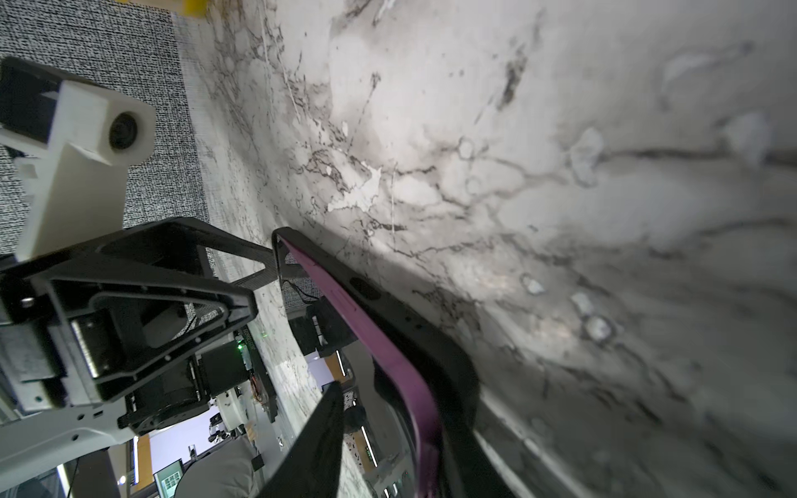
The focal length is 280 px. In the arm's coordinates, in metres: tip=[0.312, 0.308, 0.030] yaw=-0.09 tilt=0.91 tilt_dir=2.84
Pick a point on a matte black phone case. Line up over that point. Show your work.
Matte black phone case: pixel (414, 321)
Where the gripper would land: (423, 371)
Offset right in the picture ≈ -0.001 m
Offset up in the picture ≈ 0.022 m
Picture right, in the arm's axes = (cos(yaw), sin(yaw)) = (cos(-0.09), sin(-0.09)) = (0.996, -0.090)
Picture up, in the arm's axes = (-sin(yaw), cos(yaw)) = (0.090, 0.996)
Move = offset right * picture right + offset up * picture up = -0.001 * (0.996, -0.090) + 0.022 * (0.090, 0.996) = (0.001, 0.022) m
Goal = tip + move = (0.312, 0.308) + (0.001, 0.022) = (0.313, 0.330) m
Length of the move = sqrt(0.001^2 + 0.022^2) = 0.022 m
Lined up before moving (within 0.02 m)? 0.022 >= 0.02, so no
